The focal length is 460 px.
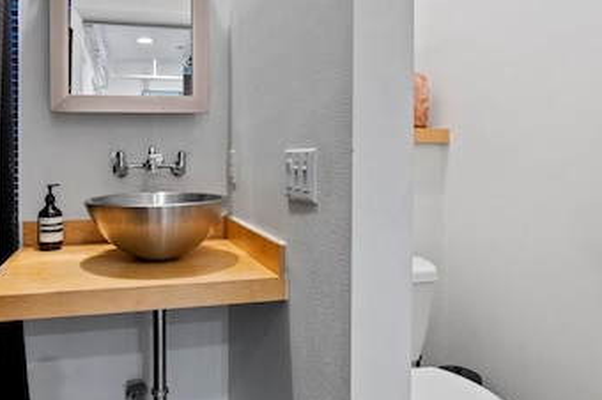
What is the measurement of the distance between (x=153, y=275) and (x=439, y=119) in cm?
150

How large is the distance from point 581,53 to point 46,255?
5.85 feet

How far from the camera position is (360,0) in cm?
82

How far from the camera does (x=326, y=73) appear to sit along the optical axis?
929 millimetres

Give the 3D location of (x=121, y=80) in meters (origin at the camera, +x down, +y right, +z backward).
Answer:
(-0.42, -0.63, -1.50)

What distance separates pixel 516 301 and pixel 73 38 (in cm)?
181

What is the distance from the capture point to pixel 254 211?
56.5 inches

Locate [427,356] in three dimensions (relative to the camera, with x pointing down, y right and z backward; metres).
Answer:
(0.67, 0.52, -2.21)

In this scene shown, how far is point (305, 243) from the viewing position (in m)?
1.06

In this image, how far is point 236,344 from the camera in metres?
1.68

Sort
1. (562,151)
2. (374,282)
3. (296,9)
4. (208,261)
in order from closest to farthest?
(374,282) → (296,9) → (208,261) → (562,151)

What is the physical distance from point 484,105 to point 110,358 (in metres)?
1.70

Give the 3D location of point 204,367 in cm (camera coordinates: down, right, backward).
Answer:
(62, -38, -175)

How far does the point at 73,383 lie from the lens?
158 cm

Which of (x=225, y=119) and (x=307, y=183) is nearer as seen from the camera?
(x=307, y=183)

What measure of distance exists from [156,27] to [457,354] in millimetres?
1775

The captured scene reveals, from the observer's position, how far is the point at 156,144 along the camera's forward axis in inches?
63.7

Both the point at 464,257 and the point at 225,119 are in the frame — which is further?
the point at 464,257

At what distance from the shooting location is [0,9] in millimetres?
1261

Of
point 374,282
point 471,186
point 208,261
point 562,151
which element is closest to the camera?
point 374,282

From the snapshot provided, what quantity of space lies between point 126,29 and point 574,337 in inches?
69.5

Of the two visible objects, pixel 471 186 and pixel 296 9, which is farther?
pixel 471 186

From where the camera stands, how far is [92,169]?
5.08ft
